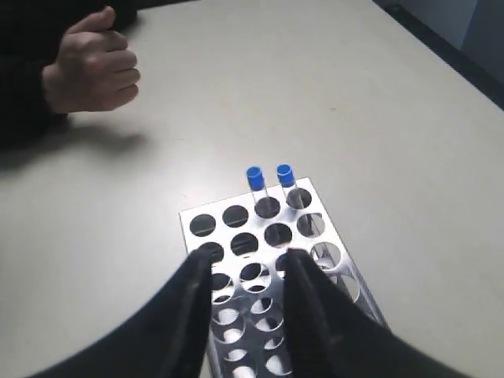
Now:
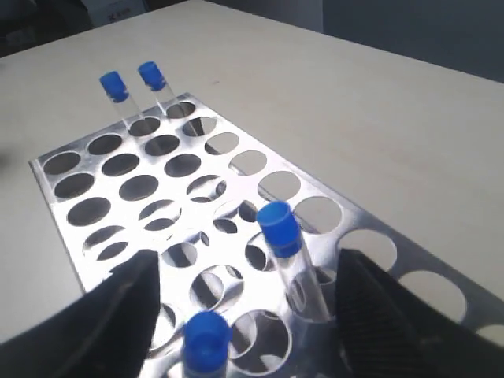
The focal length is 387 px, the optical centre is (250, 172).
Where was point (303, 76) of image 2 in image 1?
[421, 135]
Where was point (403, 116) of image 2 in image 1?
out of view
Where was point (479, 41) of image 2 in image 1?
out of view
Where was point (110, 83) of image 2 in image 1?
[253, 178]
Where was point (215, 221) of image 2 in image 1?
hidden
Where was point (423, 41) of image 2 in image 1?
out of view
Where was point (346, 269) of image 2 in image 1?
on the gripper
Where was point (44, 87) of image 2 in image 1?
[184, 66]
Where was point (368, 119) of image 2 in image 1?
[467, 216]
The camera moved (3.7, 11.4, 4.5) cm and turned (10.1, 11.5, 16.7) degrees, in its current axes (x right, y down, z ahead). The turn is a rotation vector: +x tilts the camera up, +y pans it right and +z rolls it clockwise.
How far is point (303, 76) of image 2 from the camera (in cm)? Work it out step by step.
Same point in image 1: (421, 135)
Lens distortion: small
With the camera's turn undone = (421, 135) rotated by (-10.1, -11.5, -16.7) degrees = (328, 169)
Disparity in y = 169 - 76 = 93 px
Pixels from centre = 169 - 172 = -3 px
Depth = (focal length * move down - pixels from centre * move ahead) / disparity = (387 * 11.4 - (-3) * 4.5) / 93 = (4411.8 - (-13.5)) / 93 = 4425.3 / 93 = 47.6 cm
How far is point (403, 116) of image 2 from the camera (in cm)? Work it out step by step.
Same point in image 1: out of view, so can't triangulate
Estimated depth: about 37.1 cm
